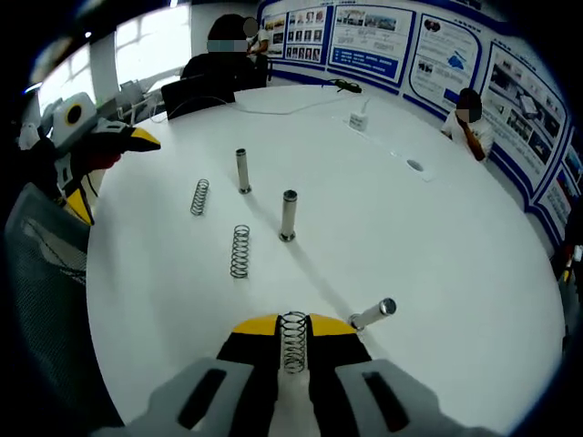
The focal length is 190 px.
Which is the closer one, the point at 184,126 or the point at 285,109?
the point at 184,126

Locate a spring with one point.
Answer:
(292,346)

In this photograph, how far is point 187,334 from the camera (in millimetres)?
125

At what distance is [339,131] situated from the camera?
0.38 meters

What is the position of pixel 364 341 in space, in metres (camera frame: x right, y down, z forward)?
(0.060, 0.100, 0.135)

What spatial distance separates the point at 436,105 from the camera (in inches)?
48.01

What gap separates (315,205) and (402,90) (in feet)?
7.20

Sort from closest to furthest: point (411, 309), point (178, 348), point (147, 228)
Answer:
point (178, 348) → point (411, 309) → point (147, 228)

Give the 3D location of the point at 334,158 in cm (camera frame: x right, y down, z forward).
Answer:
(6.7, -11.0, 30.2)

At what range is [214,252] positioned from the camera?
17.8 centimetres

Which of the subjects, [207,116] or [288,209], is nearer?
[288,209]

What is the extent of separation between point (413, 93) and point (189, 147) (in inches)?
85.38

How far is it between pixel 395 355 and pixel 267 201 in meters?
0.22

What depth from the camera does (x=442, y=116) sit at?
48.98 inches

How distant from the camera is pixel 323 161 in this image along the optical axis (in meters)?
0.29

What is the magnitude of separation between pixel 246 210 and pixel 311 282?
0.11m

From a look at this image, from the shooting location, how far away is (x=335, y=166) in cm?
28.8

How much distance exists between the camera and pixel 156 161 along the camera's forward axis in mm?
277
